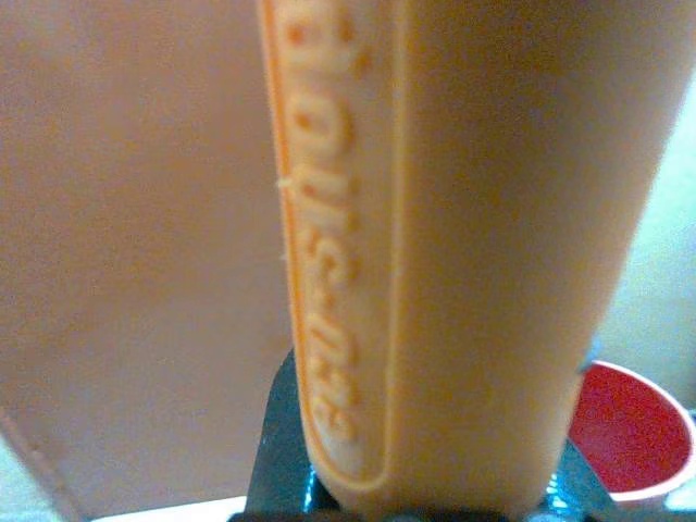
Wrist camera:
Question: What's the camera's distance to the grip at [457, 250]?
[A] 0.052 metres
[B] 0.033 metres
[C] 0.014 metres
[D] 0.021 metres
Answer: A

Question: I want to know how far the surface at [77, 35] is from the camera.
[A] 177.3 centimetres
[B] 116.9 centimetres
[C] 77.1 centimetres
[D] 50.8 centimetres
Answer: D

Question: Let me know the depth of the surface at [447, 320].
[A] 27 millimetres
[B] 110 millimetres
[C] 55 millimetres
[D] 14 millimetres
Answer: C

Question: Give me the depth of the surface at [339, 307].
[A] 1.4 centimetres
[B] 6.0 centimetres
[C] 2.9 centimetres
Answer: B

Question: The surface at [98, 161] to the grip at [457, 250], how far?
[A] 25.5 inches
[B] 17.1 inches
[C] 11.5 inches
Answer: A

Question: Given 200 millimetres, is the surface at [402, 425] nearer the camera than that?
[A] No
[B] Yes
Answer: B

